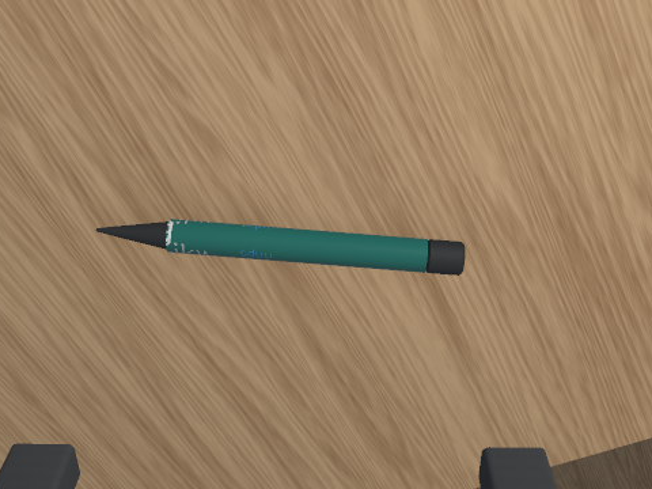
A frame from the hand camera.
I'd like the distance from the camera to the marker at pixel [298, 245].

10.9 inches.

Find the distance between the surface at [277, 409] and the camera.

13.1 inches.

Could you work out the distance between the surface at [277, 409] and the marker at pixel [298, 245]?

3.6 inches.

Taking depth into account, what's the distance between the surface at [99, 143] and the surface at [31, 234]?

2.0 inches.

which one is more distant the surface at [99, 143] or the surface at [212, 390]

The surface at [212, 390].

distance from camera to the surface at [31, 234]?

11.6 inches.

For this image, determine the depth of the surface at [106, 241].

11.6 inches.

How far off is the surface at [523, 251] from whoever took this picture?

11.2 inches.

